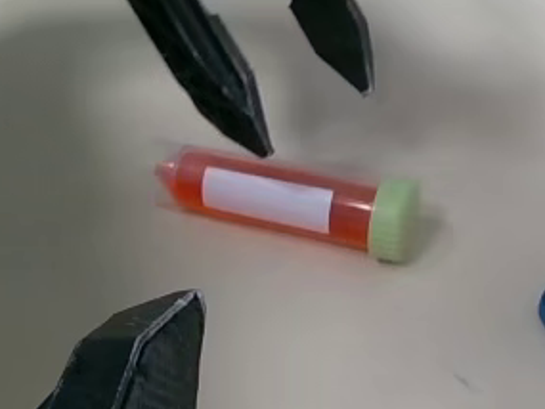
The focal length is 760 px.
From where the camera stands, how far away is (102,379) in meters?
0.071

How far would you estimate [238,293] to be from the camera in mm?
285

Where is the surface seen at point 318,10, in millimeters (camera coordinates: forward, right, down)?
(327, 20, -82)

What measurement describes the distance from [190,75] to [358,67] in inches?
3.21

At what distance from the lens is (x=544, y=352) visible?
0.848ft

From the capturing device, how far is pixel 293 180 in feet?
0.970

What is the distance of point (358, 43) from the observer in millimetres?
323

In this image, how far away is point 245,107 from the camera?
274 mm

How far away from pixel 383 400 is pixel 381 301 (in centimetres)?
4.5

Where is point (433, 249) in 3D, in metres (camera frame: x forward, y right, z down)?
(0.298, 0.064, 0.018)

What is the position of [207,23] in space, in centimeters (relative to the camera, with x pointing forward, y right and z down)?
(27.5, -2.3, -6.3)

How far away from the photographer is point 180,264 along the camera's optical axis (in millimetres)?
298

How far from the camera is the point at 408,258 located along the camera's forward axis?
0.966 ft

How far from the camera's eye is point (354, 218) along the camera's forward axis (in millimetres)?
284

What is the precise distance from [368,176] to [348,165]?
12 mm
